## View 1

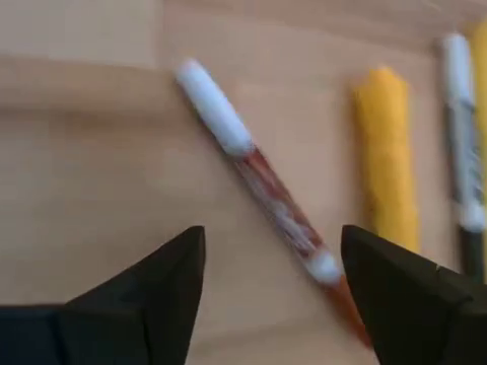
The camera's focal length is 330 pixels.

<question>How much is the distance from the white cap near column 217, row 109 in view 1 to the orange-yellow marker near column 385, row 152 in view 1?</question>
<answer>about 6.7 cm</answer>
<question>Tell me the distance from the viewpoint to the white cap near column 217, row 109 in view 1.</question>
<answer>about 10.6 cm</answer>
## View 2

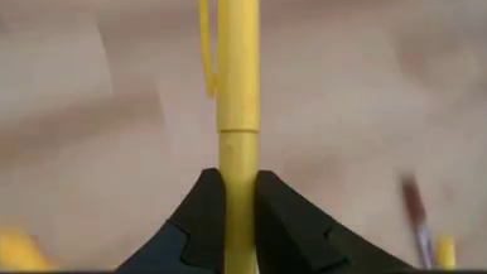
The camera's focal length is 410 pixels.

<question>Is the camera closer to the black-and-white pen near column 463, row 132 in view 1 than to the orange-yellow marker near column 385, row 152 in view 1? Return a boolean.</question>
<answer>false</answer>
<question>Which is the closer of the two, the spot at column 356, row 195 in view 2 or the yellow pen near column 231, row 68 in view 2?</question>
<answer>the yellow pen near column 231, row 68 in view 2</answer>
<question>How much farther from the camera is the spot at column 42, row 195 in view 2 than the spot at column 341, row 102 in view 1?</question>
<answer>8.6 cm</answer>
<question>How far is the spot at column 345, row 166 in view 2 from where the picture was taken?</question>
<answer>about 35.0 cm</answer>
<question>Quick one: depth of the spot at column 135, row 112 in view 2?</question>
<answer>about 25.0 cm</answer>
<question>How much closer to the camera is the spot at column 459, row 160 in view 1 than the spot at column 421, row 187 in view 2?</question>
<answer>25.1 cm</answer>
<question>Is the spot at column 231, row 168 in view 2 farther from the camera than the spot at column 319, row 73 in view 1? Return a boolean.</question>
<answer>false</answer>
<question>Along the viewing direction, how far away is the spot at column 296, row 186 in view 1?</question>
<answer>about 12.9 cm</answer>
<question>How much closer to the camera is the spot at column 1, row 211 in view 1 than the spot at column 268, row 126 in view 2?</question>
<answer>21.4 cm</answer>
